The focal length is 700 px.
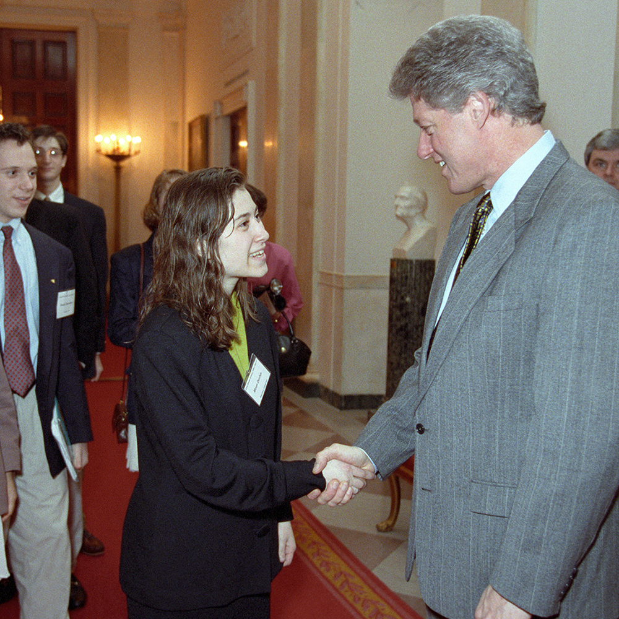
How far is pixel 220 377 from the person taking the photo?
1.67 metres

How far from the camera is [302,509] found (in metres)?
4.16

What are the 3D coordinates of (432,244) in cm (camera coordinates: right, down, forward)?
(88, -46, 496)

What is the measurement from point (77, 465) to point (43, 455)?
23cm

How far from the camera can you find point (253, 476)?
1.59m

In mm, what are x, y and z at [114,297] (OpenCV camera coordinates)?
(-913, -56, 3260)

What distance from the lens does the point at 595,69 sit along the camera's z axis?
11.4 ft

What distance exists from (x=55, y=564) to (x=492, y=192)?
6.75ft

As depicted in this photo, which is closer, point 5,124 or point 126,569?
point 126,569

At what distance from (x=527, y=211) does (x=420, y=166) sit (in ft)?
16.7

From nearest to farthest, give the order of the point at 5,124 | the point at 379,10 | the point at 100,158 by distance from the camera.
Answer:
the point at 5,124 → the point at 379,10 → the point at 100,158

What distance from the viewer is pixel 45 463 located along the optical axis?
2.49m

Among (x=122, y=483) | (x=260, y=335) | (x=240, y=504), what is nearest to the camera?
(x=240, y=504)

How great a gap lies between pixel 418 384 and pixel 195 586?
71 cm

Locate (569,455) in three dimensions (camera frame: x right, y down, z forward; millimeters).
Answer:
(435, 245, 1165)

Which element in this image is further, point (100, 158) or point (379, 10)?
point (100, 158)

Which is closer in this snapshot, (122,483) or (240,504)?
(240,504)

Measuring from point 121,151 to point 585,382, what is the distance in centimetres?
1252

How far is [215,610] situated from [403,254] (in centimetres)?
355

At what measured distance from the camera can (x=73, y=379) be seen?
2.60 meters

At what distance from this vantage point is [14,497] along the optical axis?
7.16 feet

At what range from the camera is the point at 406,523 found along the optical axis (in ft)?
13.0

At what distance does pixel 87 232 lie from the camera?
13.9 ft
